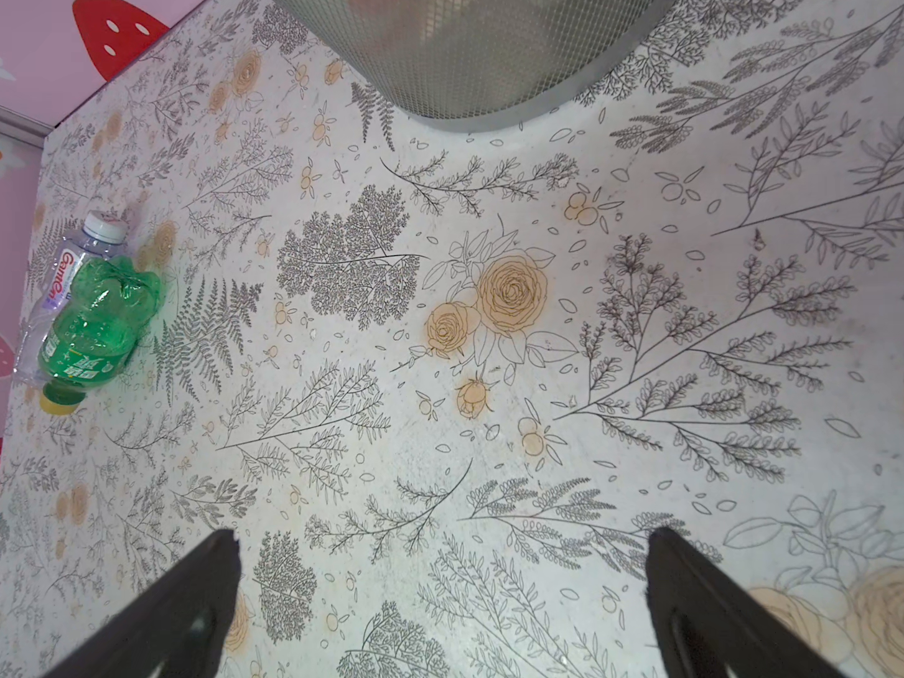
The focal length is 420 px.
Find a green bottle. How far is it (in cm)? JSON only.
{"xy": [103, 319], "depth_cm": 36.3}
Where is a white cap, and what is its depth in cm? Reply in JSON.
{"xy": [103, 228], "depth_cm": 40.8}
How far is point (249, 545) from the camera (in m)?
0.295
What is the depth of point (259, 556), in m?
0.289
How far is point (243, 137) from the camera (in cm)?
36.7
